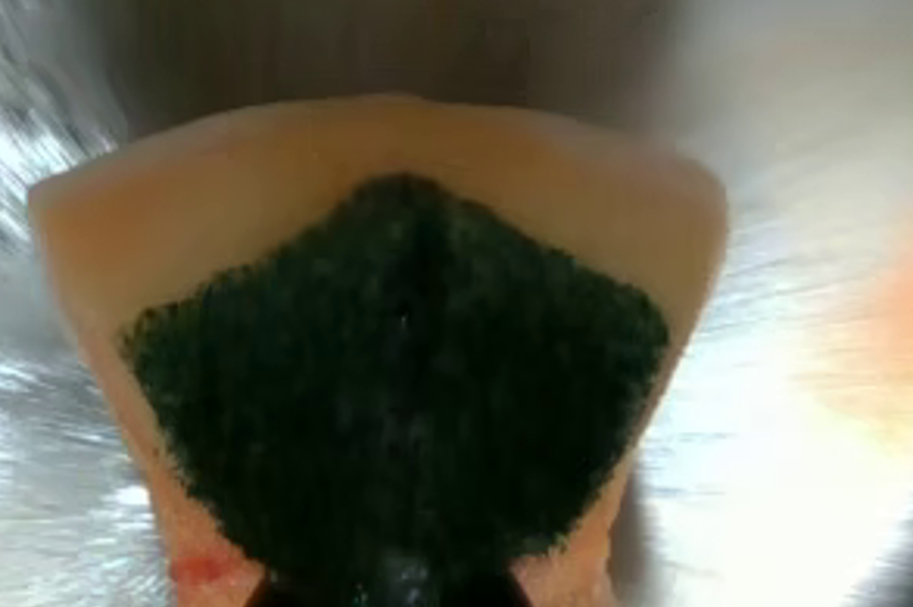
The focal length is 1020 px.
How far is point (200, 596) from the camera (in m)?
0.094
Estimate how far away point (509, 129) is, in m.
0.086
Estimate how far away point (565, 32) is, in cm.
10.0
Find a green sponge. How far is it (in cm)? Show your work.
Location: (394, 378)
Edges: (210, 509), (608, 277)
Apparent size = √((608 − 210)² + (509 − 277)²) = 461 px
Physical size ≈ 3.8 cm
Depth = focal length × physical size ÷ apparent size = 1020 × 3.8 ÷ 461 = 8.4 cm
